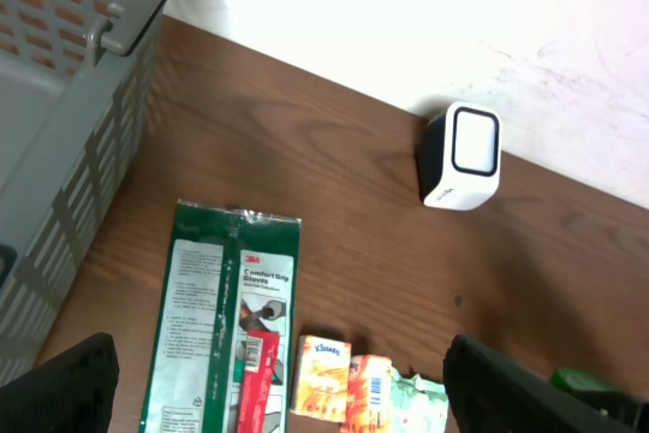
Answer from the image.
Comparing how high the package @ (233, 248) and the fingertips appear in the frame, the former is higher.
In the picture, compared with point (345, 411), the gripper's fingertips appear higher.
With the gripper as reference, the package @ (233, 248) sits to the left.
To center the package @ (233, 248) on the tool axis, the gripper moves 48mm to the left and 145mm down.
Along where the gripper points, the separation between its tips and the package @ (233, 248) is 295mm.
